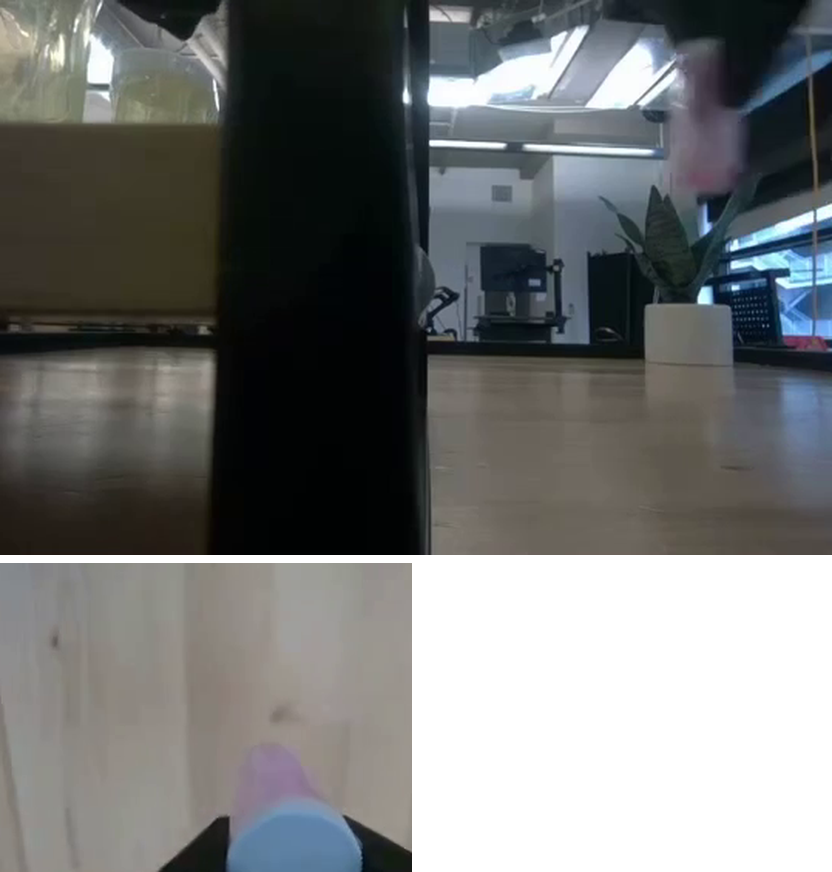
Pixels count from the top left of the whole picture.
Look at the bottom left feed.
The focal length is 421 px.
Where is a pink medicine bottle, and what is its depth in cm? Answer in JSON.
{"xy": [280, 817], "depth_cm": 8.0}
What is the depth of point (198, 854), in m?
0.083
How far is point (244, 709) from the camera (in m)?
0.235
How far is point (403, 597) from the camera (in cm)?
23.3
